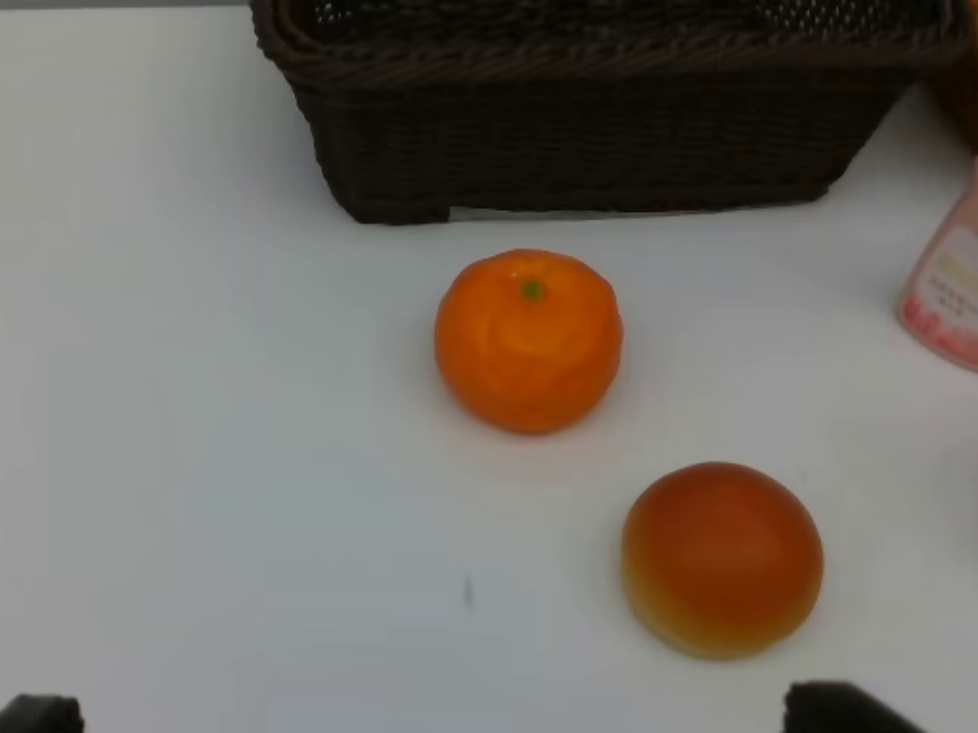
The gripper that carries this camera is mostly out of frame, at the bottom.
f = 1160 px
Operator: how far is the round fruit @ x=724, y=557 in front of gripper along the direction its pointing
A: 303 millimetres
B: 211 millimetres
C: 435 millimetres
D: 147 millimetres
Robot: B
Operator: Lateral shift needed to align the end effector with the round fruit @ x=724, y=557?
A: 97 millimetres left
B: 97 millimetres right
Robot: B
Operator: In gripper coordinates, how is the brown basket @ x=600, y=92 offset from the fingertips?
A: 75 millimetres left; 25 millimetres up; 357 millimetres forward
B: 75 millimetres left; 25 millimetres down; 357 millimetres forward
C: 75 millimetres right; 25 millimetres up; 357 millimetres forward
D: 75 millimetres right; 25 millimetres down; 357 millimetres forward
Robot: C
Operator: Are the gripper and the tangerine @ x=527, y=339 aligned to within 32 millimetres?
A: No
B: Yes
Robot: A
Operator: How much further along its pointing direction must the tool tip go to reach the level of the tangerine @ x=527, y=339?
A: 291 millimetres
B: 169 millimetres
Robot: A
